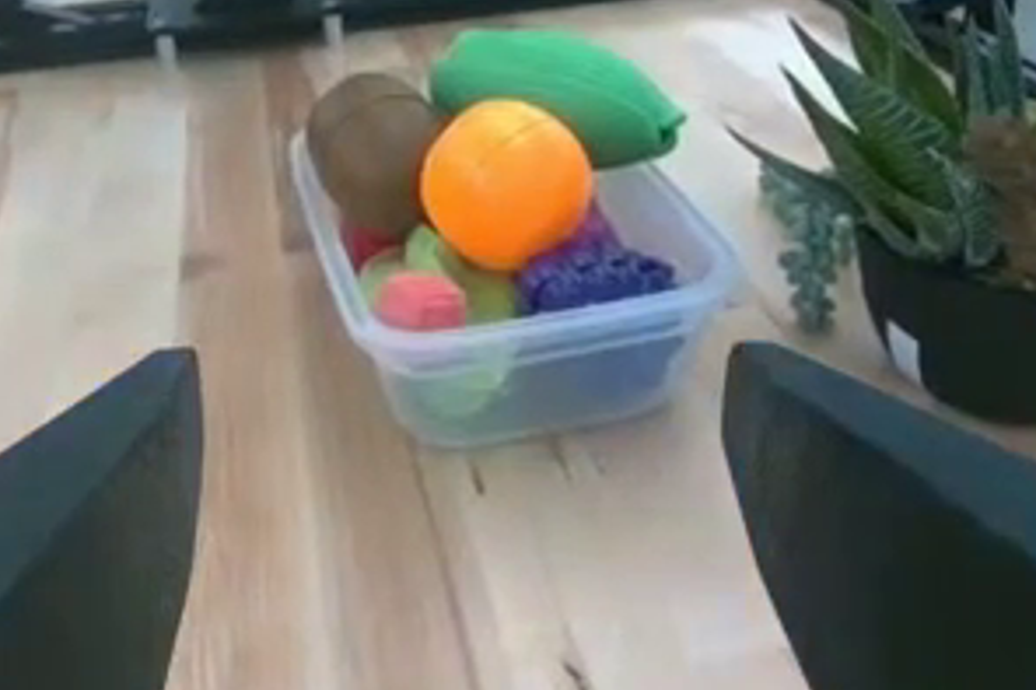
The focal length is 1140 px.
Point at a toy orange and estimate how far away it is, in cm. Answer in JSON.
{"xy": [505, 166], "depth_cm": 34.8}
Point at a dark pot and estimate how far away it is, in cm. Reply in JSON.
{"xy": [1034, 359], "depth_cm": 31.9}
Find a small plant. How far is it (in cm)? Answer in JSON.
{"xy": [995, 180], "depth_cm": 29.6}
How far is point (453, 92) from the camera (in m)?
0.42
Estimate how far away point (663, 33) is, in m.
0.69
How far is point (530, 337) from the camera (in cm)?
31.8
